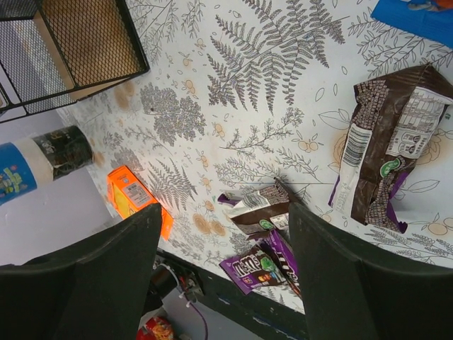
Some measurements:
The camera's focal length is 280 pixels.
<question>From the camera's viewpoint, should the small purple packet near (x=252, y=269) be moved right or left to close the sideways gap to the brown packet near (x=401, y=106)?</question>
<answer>right</answer>
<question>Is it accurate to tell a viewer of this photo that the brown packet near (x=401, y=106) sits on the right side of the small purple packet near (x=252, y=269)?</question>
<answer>yes</answer>
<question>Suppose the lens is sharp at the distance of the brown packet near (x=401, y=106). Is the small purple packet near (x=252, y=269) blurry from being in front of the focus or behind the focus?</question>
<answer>behind the focus</answer>
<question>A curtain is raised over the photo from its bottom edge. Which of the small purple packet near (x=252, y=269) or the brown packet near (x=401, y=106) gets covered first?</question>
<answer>the small purple packet</answer>
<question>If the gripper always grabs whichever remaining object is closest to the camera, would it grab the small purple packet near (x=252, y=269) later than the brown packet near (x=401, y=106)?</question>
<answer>yes</answer>
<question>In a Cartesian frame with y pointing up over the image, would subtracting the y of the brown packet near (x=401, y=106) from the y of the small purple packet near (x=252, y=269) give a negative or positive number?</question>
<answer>negative</answer>
